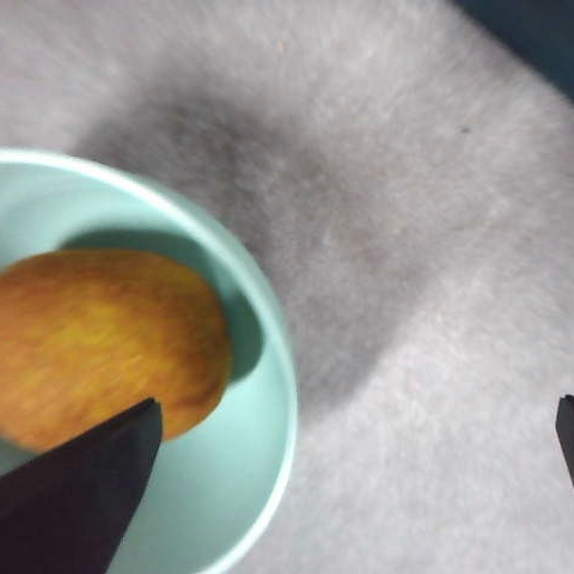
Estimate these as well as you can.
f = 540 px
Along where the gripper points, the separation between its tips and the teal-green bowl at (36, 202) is 0.047 metres.
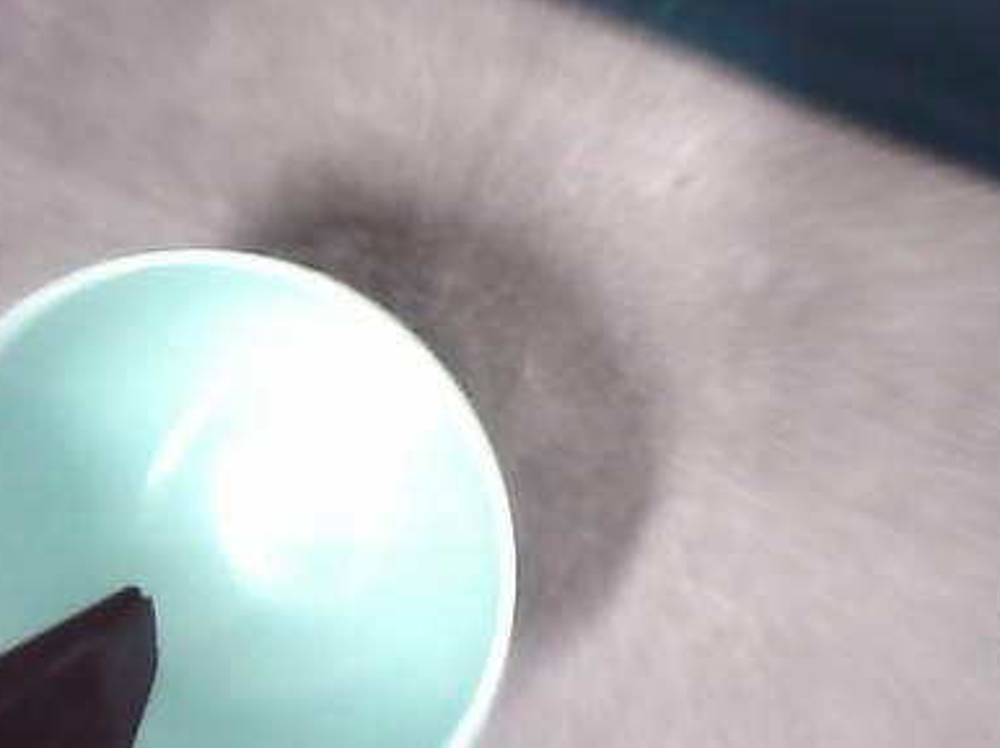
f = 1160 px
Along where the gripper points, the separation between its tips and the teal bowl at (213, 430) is 0.126 metres.
